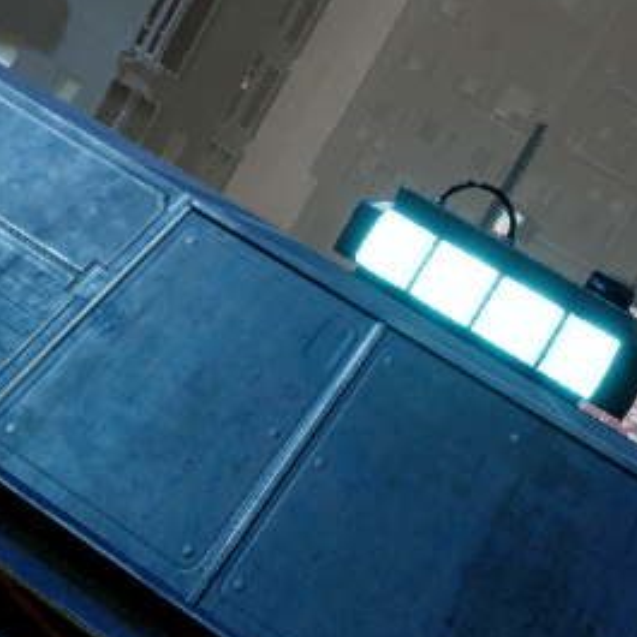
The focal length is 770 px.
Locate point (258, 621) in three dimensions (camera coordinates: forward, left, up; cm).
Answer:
(167, 13, -66)

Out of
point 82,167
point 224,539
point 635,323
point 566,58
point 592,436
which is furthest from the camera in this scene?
point 566,58

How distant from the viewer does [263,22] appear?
72.4 ft

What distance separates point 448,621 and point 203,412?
75cm

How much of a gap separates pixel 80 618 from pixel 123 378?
22.3 inches

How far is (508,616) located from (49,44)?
57.9 feet

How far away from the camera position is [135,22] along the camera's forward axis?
53.9 feet

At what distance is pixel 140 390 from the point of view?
6.25 ft

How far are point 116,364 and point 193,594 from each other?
0.60 meters

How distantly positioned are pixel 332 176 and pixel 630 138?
48.9 ft

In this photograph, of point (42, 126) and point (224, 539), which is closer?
point (224, 539)

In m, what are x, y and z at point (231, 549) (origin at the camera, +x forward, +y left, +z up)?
(1.74, 0.19, -0.52)

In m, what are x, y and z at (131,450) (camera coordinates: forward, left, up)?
(1.82, 0.44, -0.31)

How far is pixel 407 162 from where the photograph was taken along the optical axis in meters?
40.0

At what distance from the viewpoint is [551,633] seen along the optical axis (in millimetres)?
1735

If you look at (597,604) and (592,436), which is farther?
(592,436)

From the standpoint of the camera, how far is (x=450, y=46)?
3909cm

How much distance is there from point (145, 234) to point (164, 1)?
16.7m

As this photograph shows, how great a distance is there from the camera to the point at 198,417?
1890mm

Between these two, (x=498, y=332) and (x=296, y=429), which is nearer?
(x=296, y=429)

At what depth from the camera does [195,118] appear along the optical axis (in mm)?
22496

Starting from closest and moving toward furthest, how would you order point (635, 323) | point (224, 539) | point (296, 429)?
point (224, 539) < point (296, 429) < point (635, 323)

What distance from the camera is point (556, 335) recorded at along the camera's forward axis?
295 centimetres
